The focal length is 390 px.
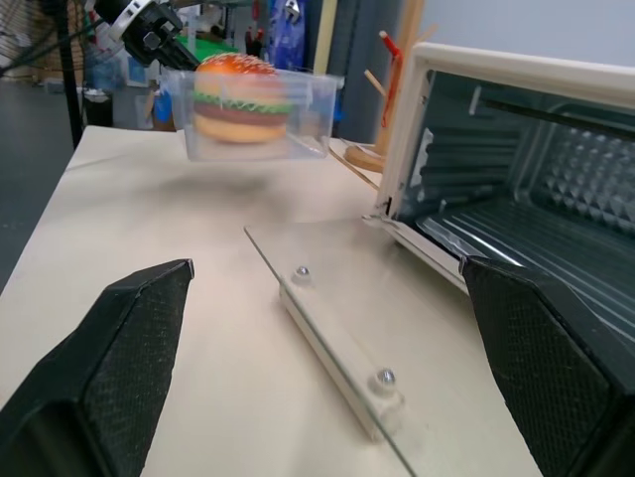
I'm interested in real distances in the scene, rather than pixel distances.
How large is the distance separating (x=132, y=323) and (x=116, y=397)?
0.012m

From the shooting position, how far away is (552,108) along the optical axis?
393mm

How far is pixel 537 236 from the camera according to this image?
0.391 metres

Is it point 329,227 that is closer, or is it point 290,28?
point 329,227

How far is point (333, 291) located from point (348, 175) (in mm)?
325

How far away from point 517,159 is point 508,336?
1.376ft

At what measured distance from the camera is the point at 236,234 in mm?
384

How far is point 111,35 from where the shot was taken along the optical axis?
41.2 centimetres

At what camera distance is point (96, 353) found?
0.197 ft

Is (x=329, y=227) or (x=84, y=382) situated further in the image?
(x=329, y=227)

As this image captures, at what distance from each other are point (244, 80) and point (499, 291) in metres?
0.316

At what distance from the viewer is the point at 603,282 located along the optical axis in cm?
31.9

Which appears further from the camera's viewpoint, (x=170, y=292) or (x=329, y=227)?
(x=329, y=227)

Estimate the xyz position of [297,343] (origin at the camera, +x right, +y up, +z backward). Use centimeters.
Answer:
(-1.0, -6.9, -25.8)

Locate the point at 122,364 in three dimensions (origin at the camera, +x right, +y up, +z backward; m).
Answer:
(-0.032, -0.021, -0.065)

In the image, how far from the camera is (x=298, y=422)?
20.5 cm

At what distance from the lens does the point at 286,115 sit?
1.235 feet

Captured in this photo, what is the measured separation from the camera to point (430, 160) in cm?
37.2

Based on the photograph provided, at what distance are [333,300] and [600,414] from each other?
0.820ft

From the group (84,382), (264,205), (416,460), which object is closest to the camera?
(84,382)

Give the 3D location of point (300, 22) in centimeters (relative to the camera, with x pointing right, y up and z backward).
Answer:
(-3.5, 60.4, -109.9)

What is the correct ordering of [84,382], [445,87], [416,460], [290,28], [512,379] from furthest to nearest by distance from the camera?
[290,28] → [445,87] → [416,460] → [512,379] → [84,382]

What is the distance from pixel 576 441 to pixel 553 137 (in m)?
0.454
